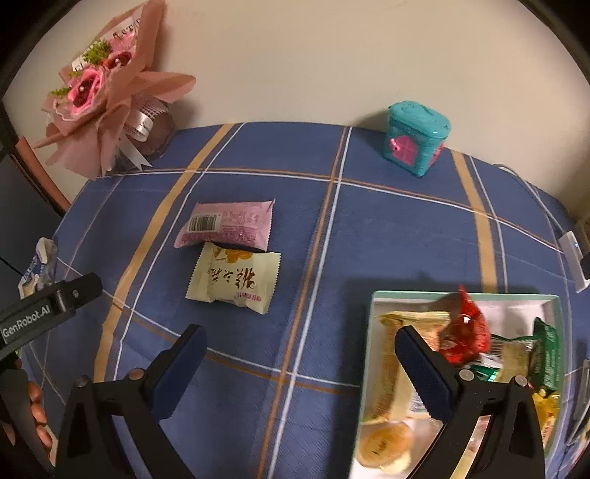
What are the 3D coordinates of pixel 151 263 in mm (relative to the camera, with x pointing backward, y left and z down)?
(-241, 183, 5)

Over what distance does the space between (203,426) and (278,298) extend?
0.491 feet

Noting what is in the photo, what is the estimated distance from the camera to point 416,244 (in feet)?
0.740

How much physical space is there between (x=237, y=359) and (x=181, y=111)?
1.600 feet

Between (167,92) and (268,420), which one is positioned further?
(167,92)

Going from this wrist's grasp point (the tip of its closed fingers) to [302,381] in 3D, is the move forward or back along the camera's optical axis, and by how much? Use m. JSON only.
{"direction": "forward", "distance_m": 0.046}

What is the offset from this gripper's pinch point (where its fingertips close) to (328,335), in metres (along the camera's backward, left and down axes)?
(-0.063, -0.025, 0.031)

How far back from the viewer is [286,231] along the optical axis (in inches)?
9.60

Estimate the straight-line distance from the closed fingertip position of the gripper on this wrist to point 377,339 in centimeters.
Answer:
8.2

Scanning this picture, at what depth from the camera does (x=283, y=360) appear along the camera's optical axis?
0.607 feet

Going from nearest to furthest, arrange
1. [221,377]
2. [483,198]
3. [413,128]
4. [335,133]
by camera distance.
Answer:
1. [221,377]
2. [413,128]
3. [483,198]
4. [335,133]

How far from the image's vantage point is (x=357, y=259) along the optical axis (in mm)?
223

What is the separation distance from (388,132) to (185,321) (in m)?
0.340

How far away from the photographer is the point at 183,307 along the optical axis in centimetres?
21.2

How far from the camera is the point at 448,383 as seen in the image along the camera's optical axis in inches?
2.31

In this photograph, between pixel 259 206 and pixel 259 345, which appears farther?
pixel 259 206

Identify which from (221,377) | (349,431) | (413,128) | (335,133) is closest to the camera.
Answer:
(349,431)

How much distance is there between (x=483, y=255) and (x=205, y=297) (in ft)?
1.050

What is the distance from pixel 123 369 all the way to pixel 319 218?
29.0 centimetres

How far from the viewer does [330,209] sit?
0.253 metres

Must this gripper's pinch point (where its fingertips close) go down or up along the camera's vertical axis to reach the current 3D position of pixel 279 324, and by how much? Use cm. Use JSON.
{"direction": "down", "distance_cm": 2.3}

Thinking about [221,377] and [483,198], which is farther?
[483,198]

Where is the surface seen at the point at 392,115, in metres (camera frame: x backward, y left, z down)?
(-0.230, -0.120, -0.185)

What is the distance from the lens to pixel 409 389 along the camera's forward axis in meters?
0.129

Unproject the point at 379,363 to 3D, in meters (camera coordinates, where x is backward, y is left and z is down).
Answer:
(-0.161, -0.064, 0.083)

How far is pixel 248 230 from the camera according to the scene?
21.7 cm

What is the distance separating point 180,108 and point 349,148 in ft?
1.201
